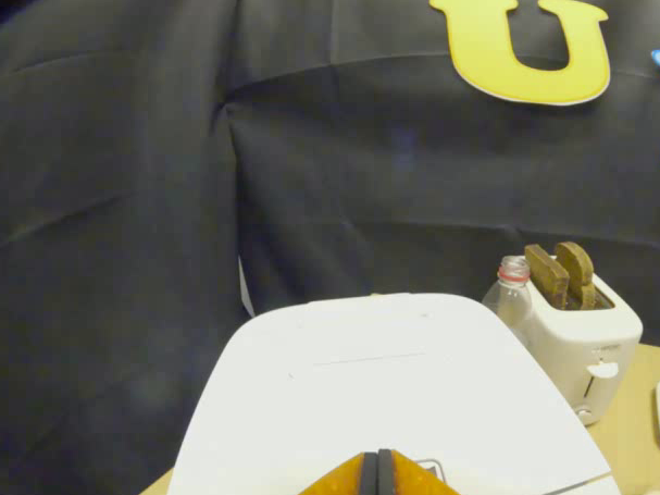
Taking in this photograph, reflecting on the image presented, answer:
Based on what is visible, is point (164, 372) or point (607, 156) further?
point (164, 372)

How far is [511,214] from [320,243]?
1.439 ft

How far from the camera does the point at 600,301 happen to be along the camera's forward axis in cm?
33.4

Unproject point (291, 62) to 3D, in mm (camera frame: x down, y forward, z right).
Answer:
(-497, 708, -102)

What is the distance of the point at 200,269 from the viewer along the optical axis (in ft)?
2.569

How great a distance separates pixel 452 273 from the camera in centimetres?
70.5

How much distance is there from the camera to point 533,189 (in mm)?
575

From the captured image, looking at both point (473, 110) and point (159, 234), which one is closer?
point (473, 110)

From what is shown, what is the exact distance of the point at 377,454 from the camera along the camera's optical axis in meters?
0.124

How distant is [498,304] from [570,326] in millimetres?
89

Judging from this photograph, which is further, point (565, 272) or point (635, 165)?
point (635, 165)

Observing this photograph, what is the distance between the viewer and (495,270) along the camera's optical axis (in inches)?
25.96

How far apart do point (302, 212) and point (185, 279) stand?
0.324 meters

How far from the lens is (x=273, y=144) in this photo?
2.580ft

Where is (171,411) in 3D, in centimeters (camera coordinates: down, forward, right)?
(42.8, 69.5, -40.5)

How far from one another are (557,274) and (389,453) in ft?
1.147

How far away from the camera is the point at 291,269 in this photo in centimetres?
89.6

